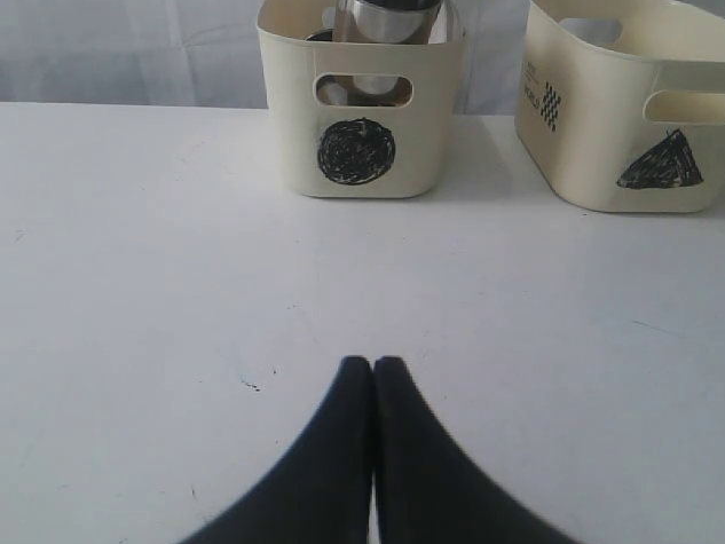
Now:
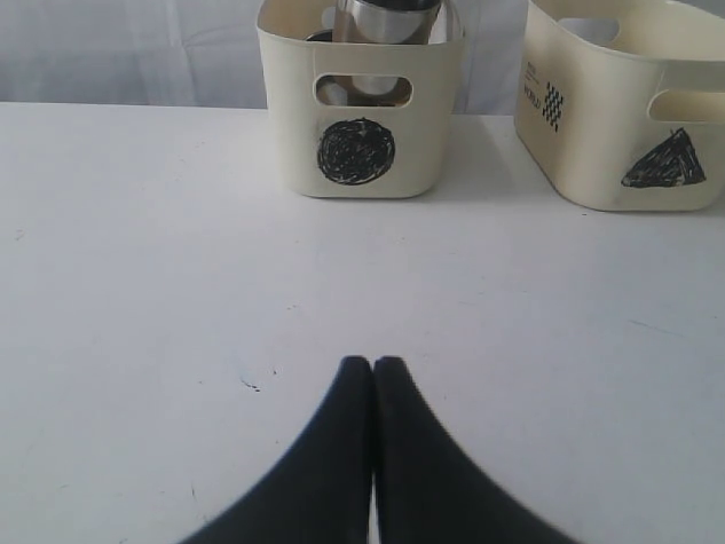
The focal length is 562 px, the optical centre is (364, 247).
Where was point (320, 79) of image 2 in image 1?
[320, 79]
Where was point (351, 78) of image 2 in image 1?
[351, 78]
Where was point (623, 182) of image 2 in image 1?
[619, 183]
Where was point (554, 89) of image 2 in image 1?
[552, 89]
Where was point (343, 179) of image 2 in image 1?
[343, 179]
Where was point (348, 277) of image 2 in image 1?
[348, 277]
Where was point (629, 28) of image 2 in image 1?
[628, 28]
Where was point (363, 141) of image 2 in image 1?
[363, 141]
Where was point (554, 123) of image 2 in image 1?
[552, 123]
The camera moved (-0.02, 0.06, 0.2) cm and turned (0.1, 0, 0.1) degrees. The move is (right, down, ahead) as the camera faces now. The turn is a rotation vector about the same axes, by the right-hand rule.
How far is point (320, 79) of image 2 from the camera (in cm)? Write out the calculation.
In image 1: (320, 79)
Lens distortion: small
With the camera's turn undone = (320, 79) rotated by (-0.1, 0, -0.1) degrees = (320, 80)
Disparity in y = 80 - 79 = 1 px, too small to triangulate
Depth by eye: about 45.0 cm
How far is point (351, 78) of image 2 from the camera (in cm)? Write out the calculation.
In image 1: (351, 78)
Lens distortion: small
With the camera's turn undone = (351, 78) rotated by (-0.1, 0, -0.1) degrees = (351, 79)
Disparity in y = 79 - 78 = 1 px, too small to triangulate
Depth by eye: about 45.0 cm
